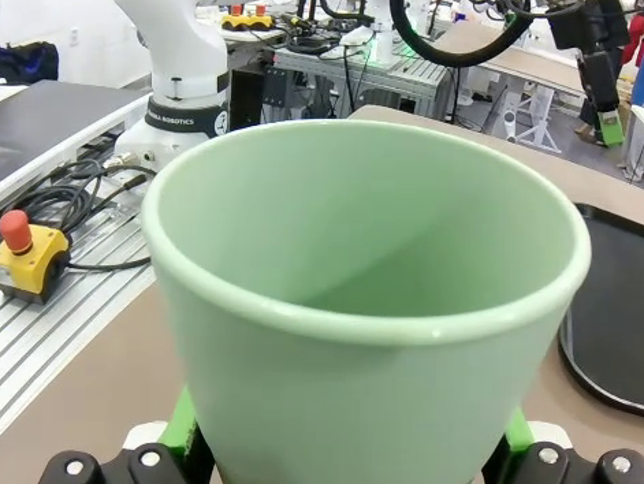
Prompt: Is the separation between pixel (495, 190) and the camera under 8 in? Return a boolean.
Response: True

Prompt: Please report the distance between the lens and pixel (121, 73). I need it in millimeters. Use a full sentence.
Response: In camera coordinates, pixel (121, 73) has a depth of 3082 mm.

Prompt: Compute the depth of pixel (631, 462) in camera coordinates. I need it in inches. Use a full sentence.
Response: Looking through the camera, pixel (631, 462) is about 3.2 in away.

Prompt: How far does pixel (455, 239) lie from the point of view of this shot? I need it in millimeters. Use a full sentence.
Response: Measured from the camera, pixel (455, 239) is 116 mm away.

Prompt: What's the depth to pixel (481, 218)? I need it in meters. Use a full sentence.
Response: The camera is separated from pixel (481, 218) by 0.109 m.

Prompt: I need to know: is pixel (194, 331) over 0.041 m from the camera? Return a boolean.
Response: True

